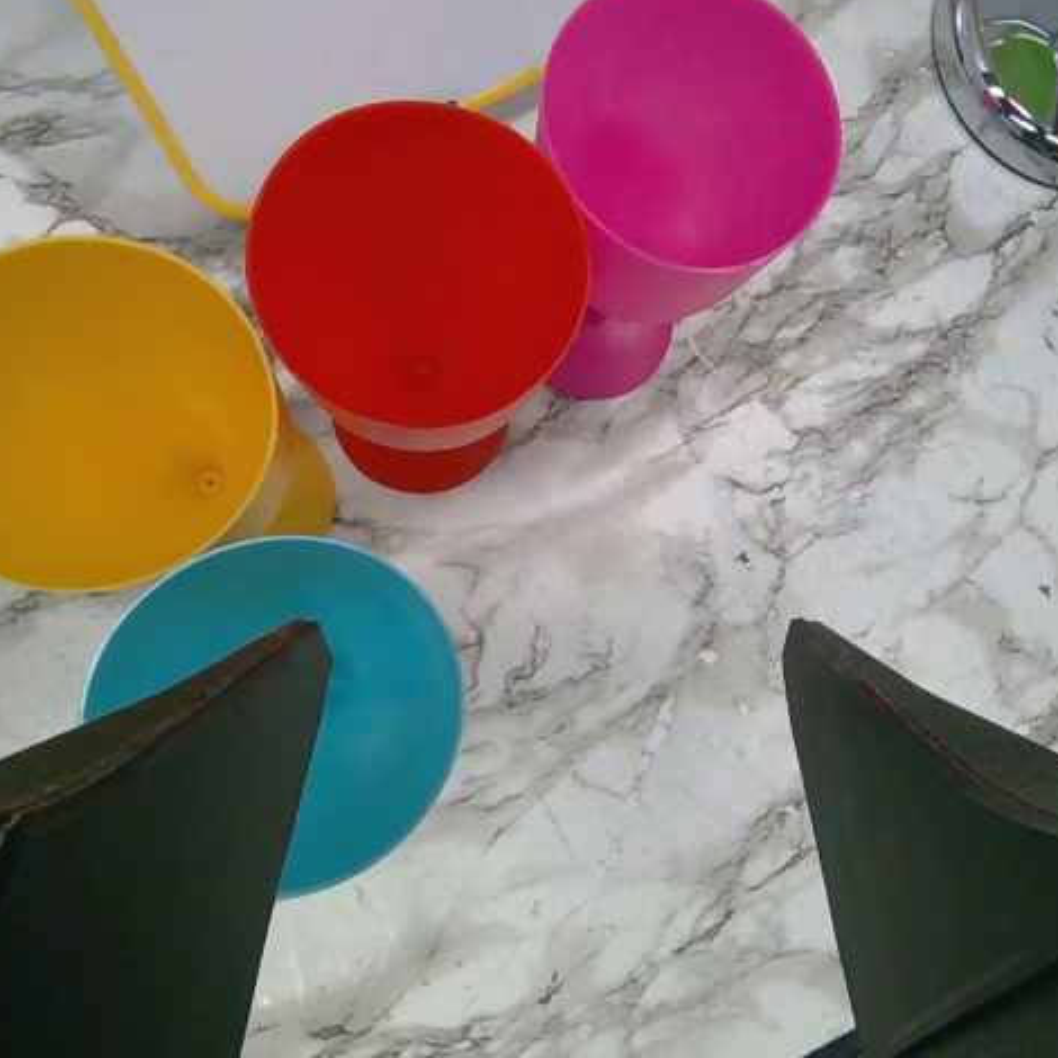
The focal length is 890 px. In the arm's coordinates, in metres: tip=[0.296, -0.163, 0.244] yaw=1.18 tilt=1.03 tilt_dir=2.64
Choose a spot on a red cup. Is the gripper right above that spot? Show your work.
Red cup: pixel (415, 235)
Where the gripper would land: (476, 649)
Gap right in the image ≈ -0.028 m
Gap up in the image ≈ 0.120 m
Image right, in the arm's axes = (cos(yaw), sin(yaw)) = (cos(1.18), sin(1.18)) = (0.381, 0.925)
Image up, in the arm's axes = (-sin(yaw), cos(yaw)) = (-0.925, 0.381)
Move = gap right · image right + gap up · image up = -0.028 · (0.381, 0.925) + 0.120 · (-0.925, 0.381) = (-0.122, 0.020) m
New position = tip + move = (0.296, -0.163) + (-0.122, 0.020) = (0.174, -0.143) m
Distance to move = √((-0.122)² + 0.020²) = 0.124 m
Lined up (within 0.02 m)? 0.124 ≥ 0.02, so no
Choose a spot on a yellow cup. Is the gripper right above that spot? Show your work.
Yellow cup: pixel (84, 417)
Where the gripper would land: (476, 649)
Gap right in the image ≈ -0.119 m
Gap up in the image ≈ 0.063 m
Image right, in the arm's axes = (cos(yaw), sin(yaw)) = (cos(1.18), sin(1.18)) = (0.381, 0.925)
Image up, in the arm's axes = (-sin(yaw), cos(yaw)) = (-0.925, 0.381)
Move = gap right · image right + gap up · image up = -0.119 · (0.381, 0.925) + 0.063 · (-0.925, 0.381) = (-0.104, -0.086) m
New position = tip + move = (0.296, -0.163) + (-0.104, -0.086) = (0.192, -0.249) m
Distance to move = √((-0.104)² + (-0.086)²) = 0.135 m
Lined up (within 0.02 m)? 0.135 ≥ 0.02, so no
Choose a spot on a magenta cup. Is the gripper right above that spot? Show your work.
Magenta cup: pixel (689, 122)
Where the gripper would land: (476, 649)
Gap right in the image ≈ 0.058 m
Gap up in the image ≈ 0.168 m
Image right, in the arm's axes = (cos(yaw), sin(yaw)) = (cos(1.18), sin(1.18)) = (0.381, 0.925)
Image up, in the arm's axes = (-sin(yaw), cos(yaw)) = (-0.925, 0.381)
Move = gap right · image right + gap up · image up = 0.058 · (0.381, 0.925) + 0.168 · (-0.925, 0.381) = (-0.133, 0.118) m
New position = tip + move = (0.296, -0.163) + (-0.133, 0.118) = (0.163, -0.045) m
Distance to move = √((-0.133)² + 0.118²) = 0.178 m
Lined up (within 0.02 m)? 0.178 ≥ 0.02, so no
